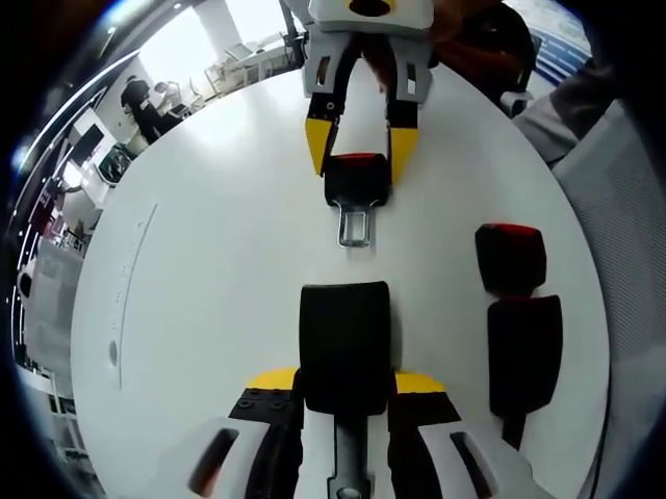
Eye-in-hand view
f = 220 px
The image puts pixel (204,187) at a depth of 23.6 centimeters.
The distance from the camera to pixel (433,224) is 15.9 centimeters.
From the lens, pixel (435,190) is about 17.1 centimeters away.
